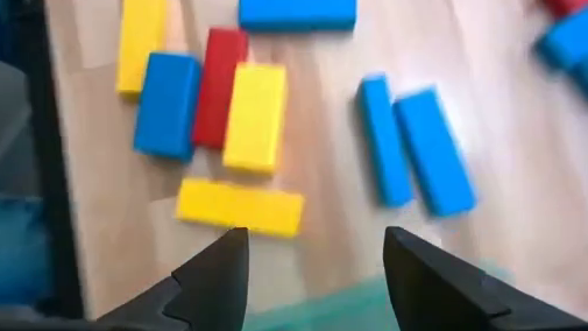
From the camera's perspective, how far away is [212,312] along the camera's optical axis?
0.224 feet

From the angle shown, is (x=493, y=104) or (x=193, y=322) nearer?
(x=193, y=322)

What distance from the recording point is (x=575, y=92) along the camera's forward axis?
0.787 feet

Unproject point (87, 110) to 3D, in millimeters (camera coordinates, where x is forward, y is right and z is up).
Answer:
(255, -141, 38)

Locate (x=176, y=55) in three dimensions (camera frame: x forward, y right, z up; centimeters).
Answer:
(22.8, -7.1, 6.6)

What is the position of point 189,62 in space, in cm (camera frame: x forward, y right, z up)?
(22.7, -6.3, 6.2)

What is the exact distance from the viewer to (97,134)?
252mm

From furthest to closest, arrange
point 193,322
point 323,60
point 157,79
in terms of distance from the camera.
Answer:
1. point 323,60
2. point 157,79
3. point 193,322

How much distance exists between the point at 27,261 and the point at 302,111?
497 mm

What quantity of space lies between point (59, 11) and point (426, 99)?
0.258 metres

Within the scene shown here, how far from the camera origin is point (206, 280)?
0.072m

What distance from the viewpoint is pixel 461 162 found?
223mm

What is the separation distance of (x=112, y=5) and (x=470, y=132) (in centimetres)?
25.6

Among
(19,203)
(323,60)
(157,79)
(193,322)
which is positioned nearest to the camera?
(193,322)

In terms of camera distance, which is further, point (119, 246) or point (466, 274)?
point (119, 246)

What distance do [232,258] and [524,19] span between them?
255 mm

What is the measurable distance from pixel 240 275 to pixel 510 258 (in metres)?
0.201

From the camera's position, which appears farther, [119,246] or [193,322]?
[119,246]

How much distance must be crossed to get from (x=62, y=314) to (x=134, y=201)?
0.088m

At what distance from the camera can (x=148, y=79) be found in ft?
0.739

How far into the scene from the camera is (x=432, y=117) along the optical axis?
22.7 centimetres

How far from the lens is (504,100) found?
0.793 ft

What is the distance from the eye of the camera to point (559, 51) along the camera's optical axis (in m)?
0.230
